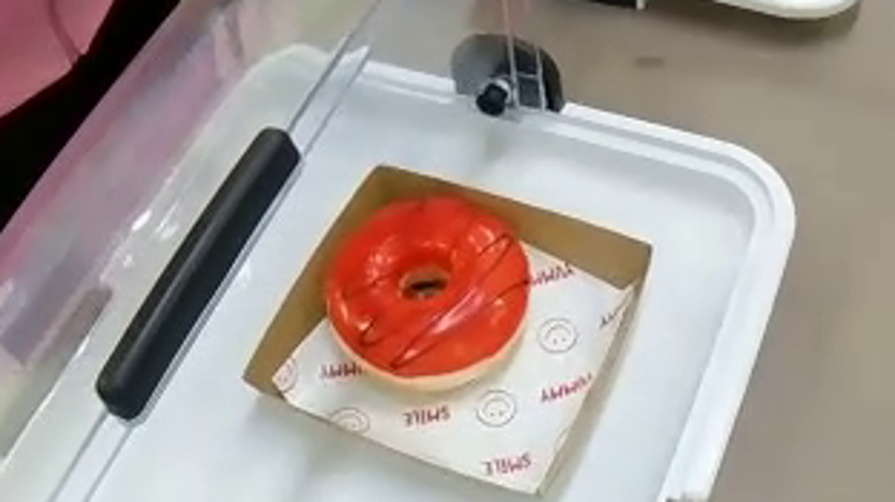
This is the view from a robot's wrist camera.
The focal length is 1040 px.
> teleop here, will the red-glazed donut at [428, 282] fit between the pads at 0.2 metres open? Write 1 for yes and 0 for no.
1
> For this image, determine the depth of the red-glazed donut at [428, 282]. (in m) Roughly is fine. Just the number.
0.47
